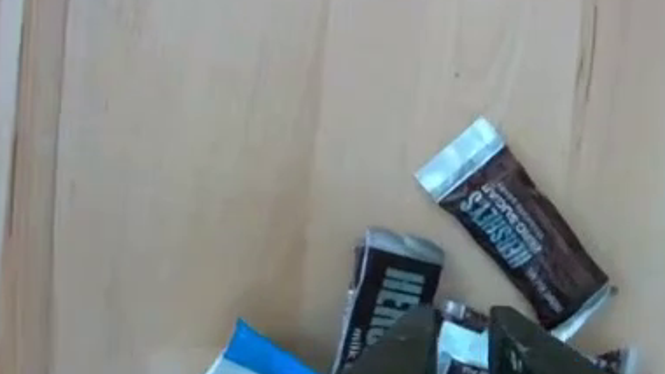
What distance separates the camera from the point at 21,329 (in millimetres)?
180

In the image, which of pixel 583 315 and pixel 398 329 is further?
pixel 583 315

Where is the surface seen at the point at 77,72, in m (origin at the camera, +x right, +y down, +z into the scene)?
(-0.075, -0.034, 0.186)

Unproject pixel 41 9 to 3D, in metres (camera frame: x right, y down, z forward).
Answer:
(-0.085, -0.052, 0.187)

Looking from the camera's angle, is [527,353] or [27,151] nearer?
[527,353]

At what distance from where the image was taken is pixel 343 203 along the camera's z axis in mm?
189

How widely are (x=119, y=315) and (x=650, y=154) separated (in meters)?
0.190

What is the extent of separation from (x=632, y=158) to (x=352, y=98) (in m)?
0.104

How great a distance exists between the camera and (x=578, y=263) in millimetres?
183

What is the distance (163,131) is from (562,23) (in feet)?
0.459

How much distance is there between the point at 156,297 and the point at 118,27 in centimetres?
8.4

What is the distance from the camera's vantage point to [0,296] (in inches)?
7.11

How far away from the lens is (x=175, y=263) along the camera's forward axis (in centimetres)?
18.4

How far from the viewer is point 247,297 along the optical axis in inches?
7.27

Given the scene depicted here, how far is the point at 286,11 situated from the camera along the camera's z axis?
191 mm

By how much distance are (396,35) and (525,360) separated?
139 mm

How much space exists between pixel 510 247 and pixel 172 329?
0.111 meters

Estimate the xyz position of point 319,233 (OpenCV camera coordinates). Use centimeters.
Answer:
(-0.4, 1.5, 18.7)

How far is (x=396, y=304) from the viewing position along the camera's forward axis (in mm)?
175

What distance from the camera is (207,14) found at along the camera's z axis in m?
0.190
